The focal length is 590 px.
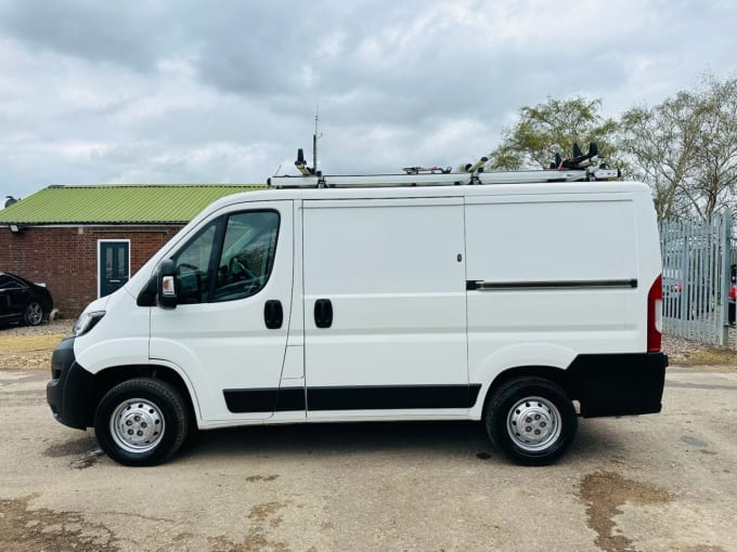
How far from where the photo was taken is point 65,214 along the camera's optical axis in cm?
1786

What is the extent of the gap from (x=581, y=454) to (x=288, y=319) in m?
2.76

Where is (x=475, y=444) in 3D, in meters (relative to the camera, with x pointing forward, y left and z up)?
(5.29, -0.96, -1.52)

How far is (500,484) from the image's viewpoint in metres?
4.36

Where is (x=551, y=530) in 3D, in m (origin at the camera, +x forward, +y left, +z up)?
(3.62, -1.12, -1.57)

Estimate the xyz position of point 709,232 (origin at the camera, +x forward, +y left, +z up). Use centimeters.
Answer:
(1054, -611, 79)

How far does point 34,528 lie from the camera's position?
12.2 feet

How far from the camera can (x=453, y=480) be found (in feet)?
14.6

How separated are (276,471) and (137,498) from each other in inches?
41.0

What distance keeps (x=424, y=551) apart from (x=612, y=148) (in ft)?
91.3

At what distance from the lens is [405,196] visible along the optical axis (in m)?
4.64

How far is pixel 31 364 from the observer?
10070mm

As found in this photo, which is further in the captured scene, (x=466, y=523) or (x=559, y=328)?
(x=559, y=328)

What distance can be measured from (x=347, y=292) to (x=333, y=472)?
4.66 ft

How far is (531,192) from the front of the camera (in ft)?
15.1

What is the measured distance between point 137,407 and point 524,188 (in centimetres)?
352

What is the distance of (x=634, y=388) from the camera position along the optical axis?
183 inches

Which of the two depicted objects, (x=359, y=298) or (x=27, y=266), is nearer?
(x=359, y=298)

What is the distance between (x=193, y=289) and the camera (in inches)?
182

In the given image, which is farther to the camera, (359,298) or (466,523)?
(359,298)

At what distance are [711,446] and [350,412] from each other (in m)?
3.32

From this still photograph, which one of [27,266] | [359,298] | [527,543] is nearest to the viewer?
[527,543]

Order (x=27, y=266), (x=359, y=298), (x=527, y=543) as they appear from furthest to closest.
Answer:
(x=27, y=266) → (x=359, y=298) → (x=527, y=543)
